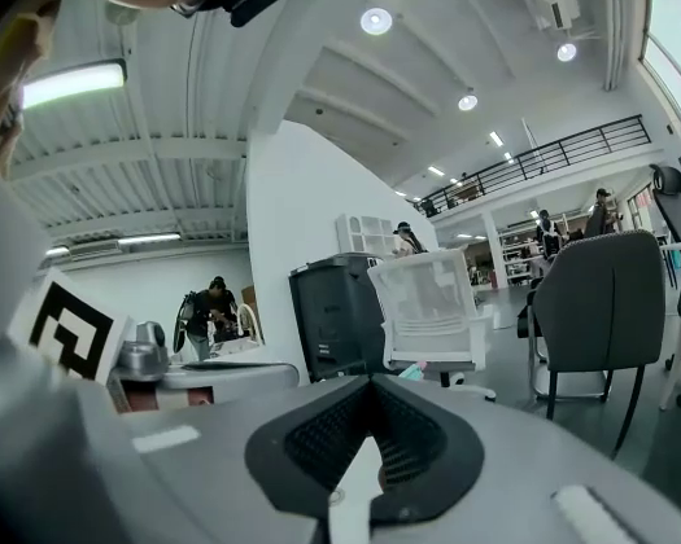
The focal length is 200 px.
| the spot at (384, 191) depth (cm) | 364 |
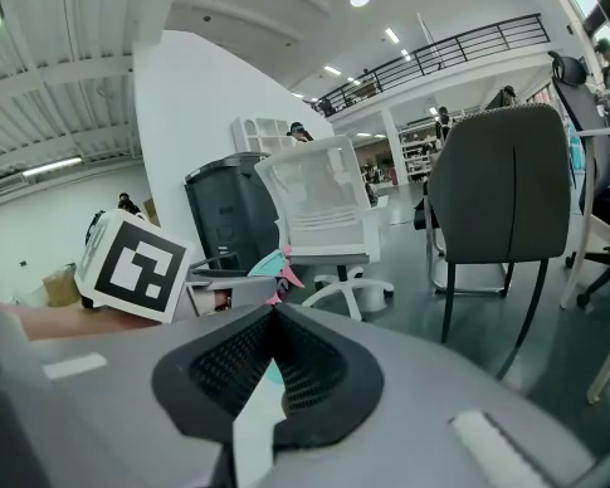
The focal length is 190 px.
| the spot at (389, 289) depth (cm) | 106 |
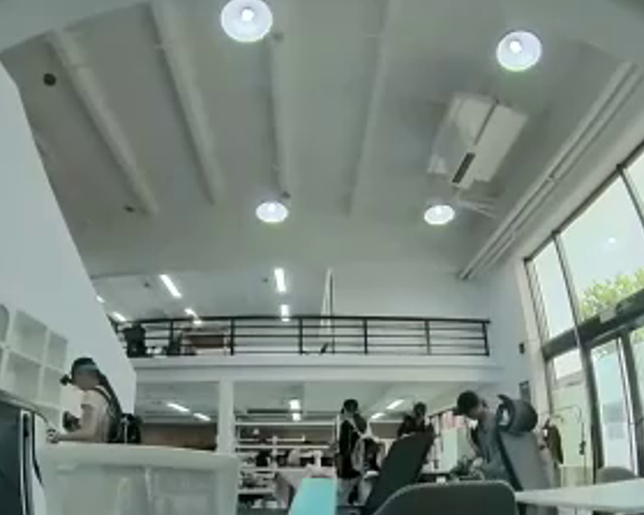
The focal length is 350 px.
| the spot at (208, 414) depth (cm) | 592 |
